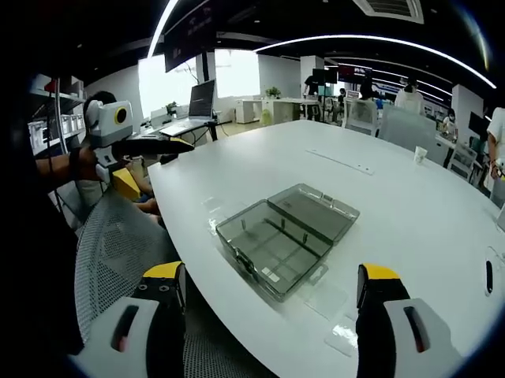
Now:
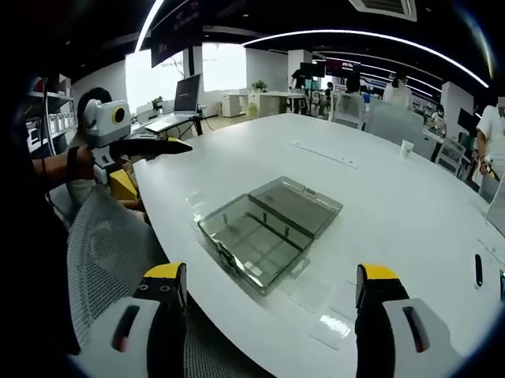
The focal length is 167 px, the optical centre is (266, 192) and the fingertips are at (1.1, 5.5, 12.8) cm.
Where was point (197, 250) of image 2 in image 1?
[214, 255]
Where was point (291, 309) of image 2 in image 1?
[308, 316]
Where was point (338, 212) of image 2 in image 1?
[355, 219]
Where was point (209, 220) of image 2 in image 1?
[226, 225]
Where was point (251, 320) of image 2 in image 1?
[266, 325]
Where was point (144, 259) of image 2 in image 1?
[157, 262]
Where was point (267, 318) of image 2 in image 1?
[283, 324]
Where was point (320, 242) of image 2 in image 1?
[338, 250]
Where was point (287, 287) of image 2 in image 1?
[305, 293]
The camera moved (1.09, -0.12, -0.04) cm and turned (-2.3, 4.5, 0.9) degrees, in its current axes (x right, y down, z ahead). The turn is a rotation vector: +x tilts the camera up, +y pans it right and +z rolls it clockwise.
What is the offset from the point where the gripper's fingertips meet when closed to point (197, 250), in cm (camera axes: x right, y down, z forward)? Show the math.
In image 1: (214, 255)
Lens distortion: small
Without the rotation = (214, 255) rotated by (2.3, -4.5, -0.9) degrees = (201, 250)
Parallax in x = 201 − 197 = 4 px, too small to triangulate
Depth by eye ≈ 27.2 cm
Right of the camera ≈ -12.5 cm
Down from the camera ≈ 10.7 cm
Offset = (right, down, depth) − fingertips = (-12.5, 10.7, 27.2) − (1.1, 5.5, 12.8) = (-13.6, 5.2, 14.4) cm
Between the fingers? no
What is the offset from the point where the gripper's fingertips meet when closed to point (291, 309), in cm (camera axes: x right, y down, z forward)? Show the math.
In image 1: (308, 316)
Lens distortion: too large to triangulate
Depth by eye ≈ 19.0 cm
Right of the camera ≈ 3.6 cm
Down from the camera ≈ 16.6 cm
Offset = (right, down, depth) − fingertips = (3.6, 16.6, 19.0) − (1.1, 5.5, 12.8) = (2.5, 11.1, 6.2) cm
Between the fingers? no
